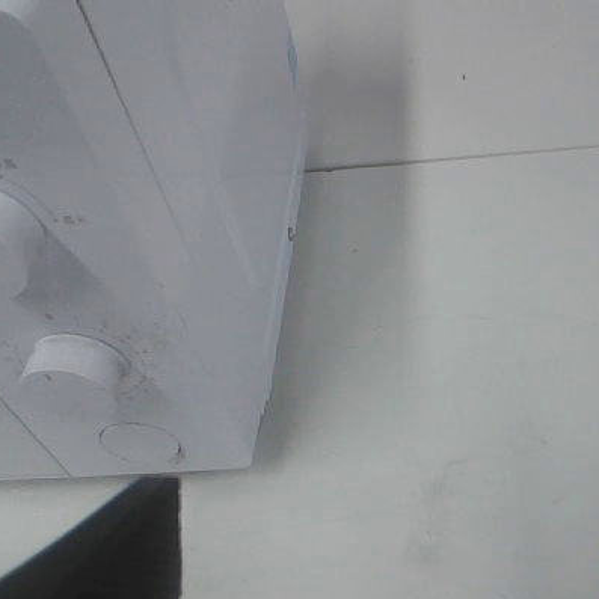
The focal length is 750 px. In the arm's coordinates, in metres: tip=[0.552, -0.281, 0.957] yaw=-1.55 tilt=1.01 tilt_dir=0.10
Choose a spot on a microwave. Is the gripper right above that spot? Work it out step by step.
Microwave: pixel (141, 181)
Where the gripper would land: below the image
Gap right in the image ≈ -0.089 m
Gap up in the image ≈ 0.146 m
Image right, in the arm's axes = (cos(yaw), sin(yaw)) = (cos(-1.55), sin(-1.55)) = (0.021, -1.000)
Image up, in the arm's axes = (-sin(yaw), cos(yaw)) = (1.000, 0.021)
Move = gap right · image right + gap up · image up = -0.089 · (0.021, -1.000) + 0.146 · (1.000, 0.021) = (0.144, 0.092) m
Target = tip + move = (0.552, -0.281) + (0.144, 0.092) = (0.696, -0.189) m
Distance to move = √(0.144² + 0.092²) = 0.171 m
Lined up (within 0.02 m)? 0.171 ≥ 0.02, so no
